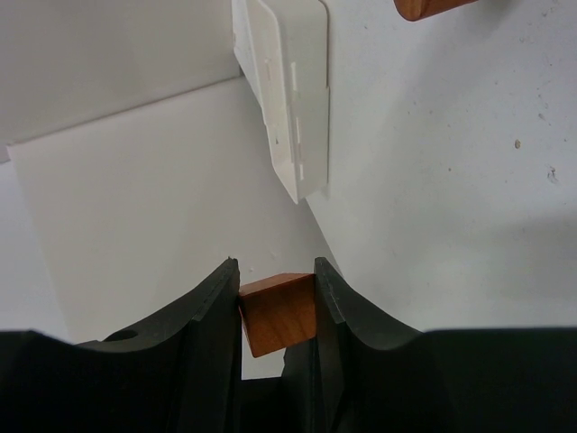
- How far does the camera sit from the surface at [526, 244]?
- 245 mm
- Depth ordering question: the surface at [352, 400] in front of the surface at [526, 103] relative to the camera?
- yes
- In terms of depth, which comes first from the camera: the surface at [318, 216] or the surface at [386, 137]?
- the surface at [386, 137]
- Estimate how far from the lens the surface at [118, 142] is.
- 809 mm
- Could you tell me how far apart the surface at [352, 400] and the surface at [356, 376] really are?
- 14 mm
